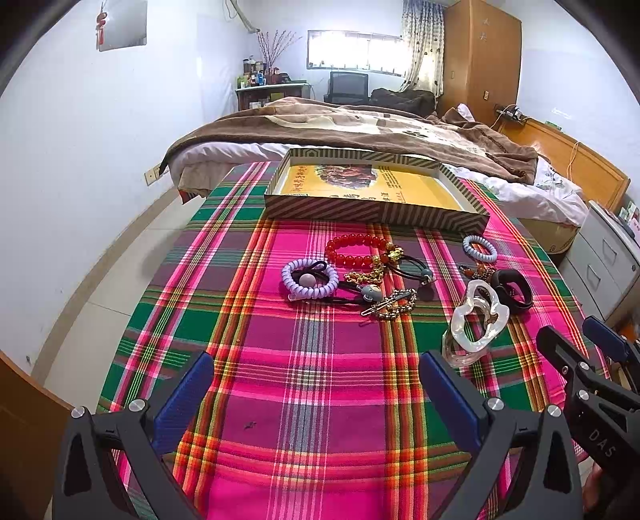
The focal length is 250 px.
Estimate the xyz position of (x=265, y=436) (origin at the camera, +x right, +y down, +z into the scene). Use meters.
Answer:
(-0.035, 0.104, 0.137)

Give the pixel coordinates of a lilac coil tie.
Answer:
(308, 280)

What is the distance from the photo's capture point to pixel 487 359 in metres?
0.175

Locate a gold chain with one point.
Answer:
(366,275)

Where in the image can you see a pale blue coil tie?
[480, 248]

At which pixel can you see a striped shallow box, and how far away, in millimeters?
(331, 210), 306 millimeters

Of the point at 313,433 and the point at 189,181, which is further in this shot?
the point at 189,181

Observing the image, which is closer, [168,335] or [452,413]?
[452,413]

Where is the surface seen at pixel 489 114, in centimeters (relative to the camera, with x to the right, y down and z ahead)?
(154.6, -148.6, 141.7)

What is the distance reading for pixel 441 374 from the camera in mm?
86

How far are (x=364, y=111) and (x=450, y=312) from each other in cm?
180.5

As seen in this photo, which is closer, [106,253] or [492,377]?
[492,377]

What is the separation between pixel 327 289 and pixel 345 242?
0.282ft

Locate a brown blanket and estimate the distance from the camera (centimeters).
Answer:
[360, 128], 97.0 centimeters

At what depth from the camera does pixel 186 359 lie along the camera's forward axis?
17.5cm

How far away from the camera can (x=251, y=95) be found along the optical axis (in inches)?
82.01

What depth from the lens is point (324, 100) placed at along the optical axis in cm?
205.8

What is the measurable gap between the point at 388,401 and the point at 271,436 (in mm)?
85

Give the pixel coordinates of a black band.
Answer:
(511, 294)

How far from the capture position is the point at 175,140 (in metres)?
1.345

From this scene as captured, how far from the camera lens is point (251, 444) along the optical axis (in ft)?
0.436

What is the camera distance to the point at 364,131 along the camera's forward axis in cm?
91.5

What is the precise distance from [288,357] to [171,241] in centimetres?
123.9
